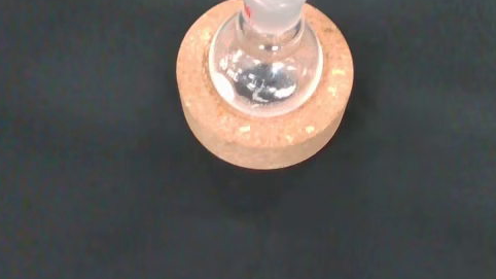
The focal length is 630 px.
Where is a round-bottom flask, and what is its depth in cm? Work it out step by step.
Position in the image: (267, 53)
Opposite edges: (211, 44), (311, 29)
Span in pixels = √((311 - 211)² + (44 - 29)²) = 101 px
Actual span ≈ 4.3 cm
Depth = focal length × actual span / span in pixels = 630 × 4.3 / 101 = 26.8 cm
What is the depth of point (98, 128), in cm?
28.6
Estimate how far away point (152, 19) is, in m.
0.316
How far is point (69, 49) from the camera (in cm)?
30.3
